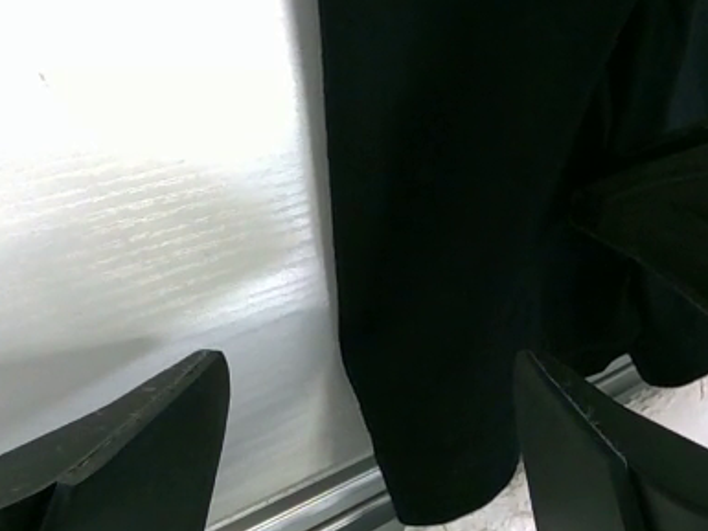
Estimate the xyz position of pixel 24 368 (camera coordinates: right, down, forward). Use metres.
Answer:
(-0.064, 0.020, 0.142)

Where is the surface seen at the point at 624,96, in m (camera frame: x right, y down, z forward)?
(0.083, -0.052, 0.216)

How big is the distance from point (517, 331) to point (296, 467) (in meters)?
0.073

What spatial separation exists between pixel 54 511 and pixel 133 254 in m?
0.075

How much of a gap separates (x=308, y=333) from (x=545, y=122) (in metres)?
0.082

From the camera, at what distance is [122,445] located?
0.098m

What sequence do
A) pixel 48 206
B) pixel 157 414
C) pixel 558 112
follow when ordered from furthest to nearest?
pixel 558 112 → pixel 48 206 → pixel 157 414

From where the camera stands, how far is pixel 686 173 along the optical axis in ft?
0.573

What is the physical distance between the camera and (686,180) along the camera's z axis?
0.577ft

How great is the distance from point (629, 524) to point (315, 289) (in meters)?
0.109

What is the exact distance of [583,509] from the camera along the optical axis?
3.73 inches

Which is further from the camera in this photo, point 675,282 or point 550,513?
point 675,282

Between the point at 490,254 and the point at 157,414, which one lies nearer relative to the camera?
the point at 157,414

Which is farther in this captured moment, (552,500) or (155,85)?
(155,85)

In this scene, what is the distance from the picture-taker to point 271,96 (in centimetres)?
15.5

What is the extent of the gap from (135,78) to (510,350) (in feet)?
0.406

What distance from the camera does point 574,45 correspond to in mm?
182

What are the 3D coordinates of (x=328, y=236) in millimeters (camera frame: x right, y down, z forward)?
(-6, -7, 172)

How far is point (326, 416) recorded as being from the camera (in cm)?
18.7

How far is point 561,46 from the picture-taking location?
0.181m

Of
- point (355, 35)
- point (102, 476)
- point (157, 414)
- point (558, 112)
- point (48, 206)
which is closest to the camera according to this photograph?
point (102, 476)

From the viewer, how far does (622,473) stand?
0.080 m

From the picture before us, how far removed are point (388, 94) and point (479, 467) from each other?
108 millimetres
